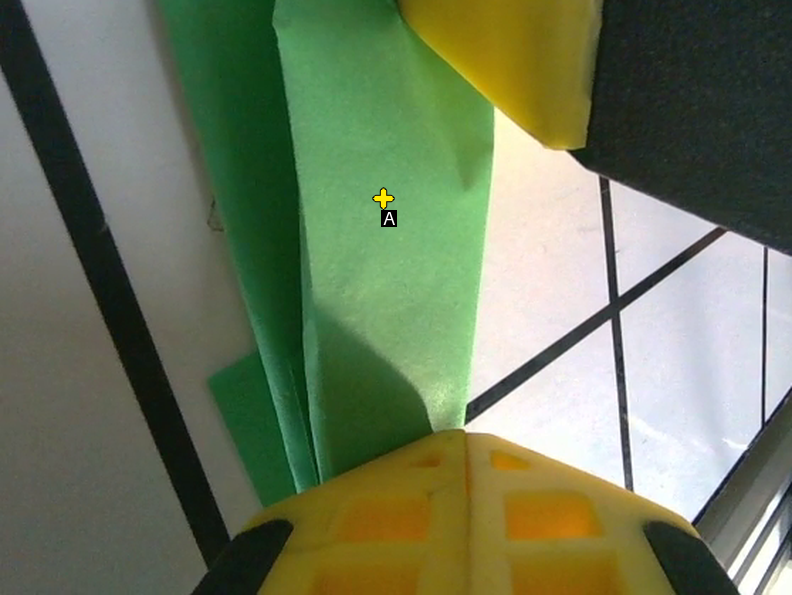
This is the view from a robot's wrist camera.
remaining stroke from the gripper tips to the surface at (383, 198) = 0.3 in
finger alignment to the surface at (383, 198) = left: 0.4 in and up: 1.7 in
